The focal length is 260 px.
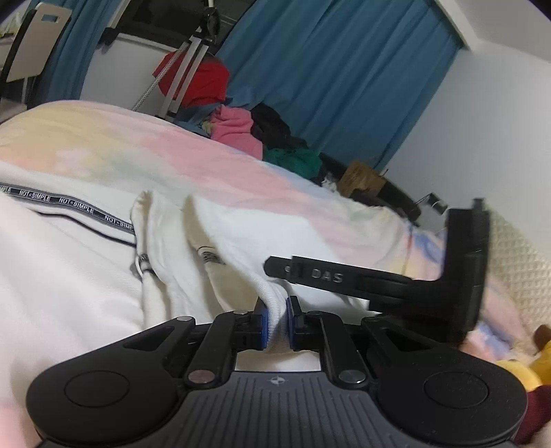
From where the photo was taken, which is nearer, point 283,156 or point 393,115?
point 283,156

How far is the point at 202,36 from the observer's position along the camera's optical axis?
875 mm

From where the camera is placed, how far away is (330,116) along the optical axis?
1790 mm

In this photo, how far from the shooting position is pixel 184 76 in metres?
1.04

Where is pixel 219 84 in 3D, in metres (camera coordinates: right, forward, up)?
(-0.304, 1.185, 0.808)

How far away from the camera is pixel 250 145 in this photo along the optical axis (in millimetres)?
1348

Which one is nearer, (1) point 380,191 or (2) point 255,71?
(2) point 255,71

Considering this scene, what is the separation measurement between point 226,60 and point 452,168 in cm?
174.6

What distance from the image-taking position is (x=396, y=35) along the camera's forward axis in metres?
1.41

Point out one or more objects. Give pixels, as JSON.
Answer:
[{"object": "white garment", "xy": [86, 276]}]

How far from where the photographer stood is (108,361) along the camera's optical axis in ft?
0.18

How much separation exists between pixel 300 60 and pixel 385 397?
190.4cm

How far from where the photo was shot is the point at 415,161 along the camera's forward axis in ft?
6.10

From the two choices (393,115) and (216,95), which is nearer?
(216,95)

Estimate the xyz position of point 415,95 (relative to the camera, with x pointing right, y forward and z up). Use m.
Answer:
(1.223, 1.781, 1.235)

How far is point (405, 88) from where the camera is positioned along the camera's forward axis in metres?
1.72

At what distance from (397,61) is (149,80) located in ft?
6.15

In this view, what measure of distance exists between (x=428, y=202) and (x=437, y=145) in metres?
0.52
